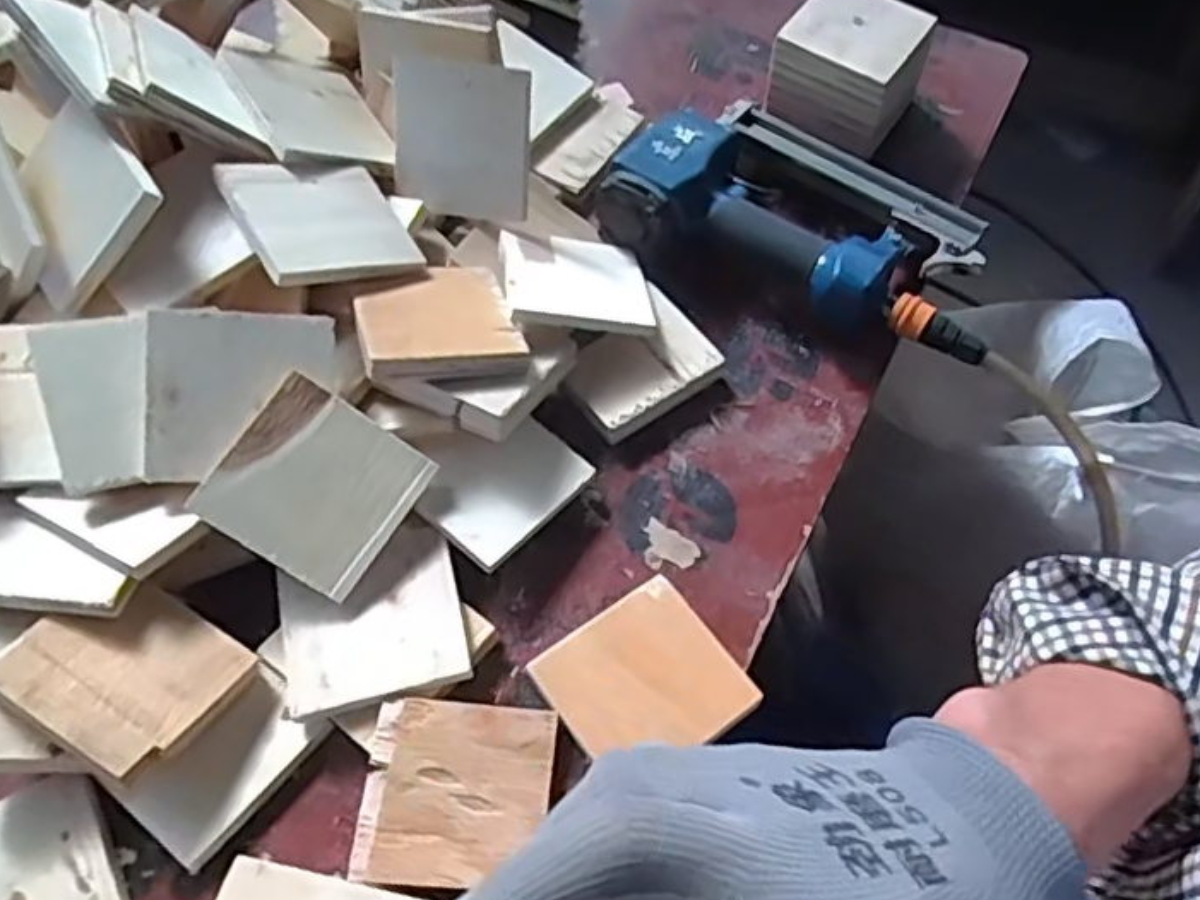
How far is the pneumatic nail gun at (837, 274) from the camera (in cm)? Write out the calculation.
Endpoints: (594, 198), (989, 350)
True size ~ 28.6 cm
Size in pixels = sqrt((989 - 594)**2 + (350 - 198)**2) = 423 px
Focal length ~ 960 px
Depth = focal length * true size / size in pixels = 960 * 28.6 / 423 = 64.9 cm
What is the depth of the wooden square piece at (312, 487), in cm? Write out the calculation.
Endpoints: (237, 435), (389, 540)
True size ~ 9.7 cm
Size in pixels = sqrt((389 - 237)**2 + (540 - 435)**2) = 185 px
Depth = focal length * true size / size in pixels = 960 * 9.7 / 185 = 50.3 cm
